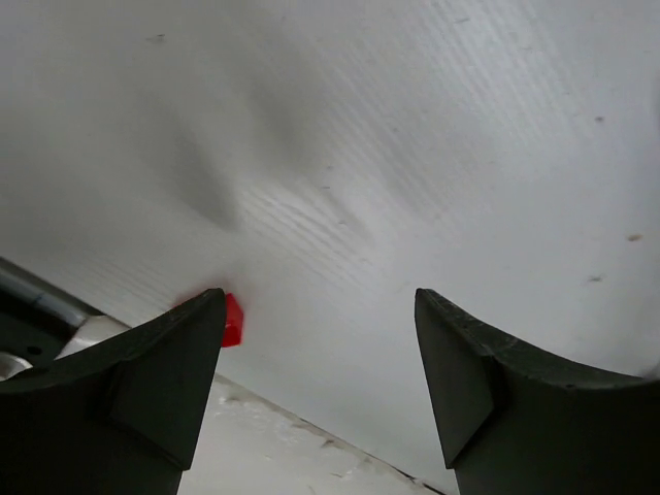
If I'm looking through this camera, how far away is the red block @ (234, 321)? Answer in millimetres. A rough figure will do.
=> 188 mm
